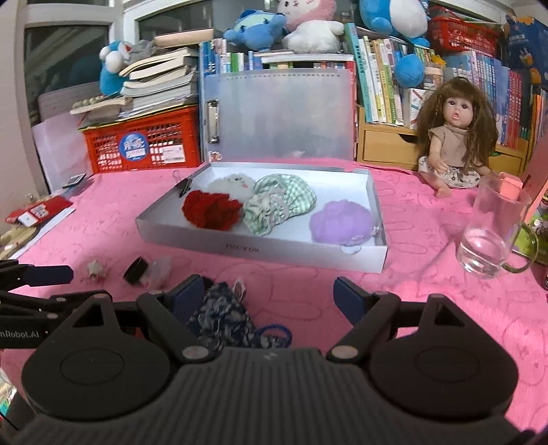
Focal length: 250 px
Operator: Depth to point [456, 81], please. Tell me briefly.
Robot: Along the camera's viewing axis, point [456, 81] is 35.8cm out.
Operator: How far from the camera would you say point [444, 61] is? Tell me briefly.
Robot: In camera coordinates, point [444, 61] has a depth of 42.6cm.
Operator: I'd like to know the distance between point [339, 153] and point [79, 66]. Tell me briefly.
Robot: The estimated distance from point [79, 66] to point [339, 153] is 82.0cm.
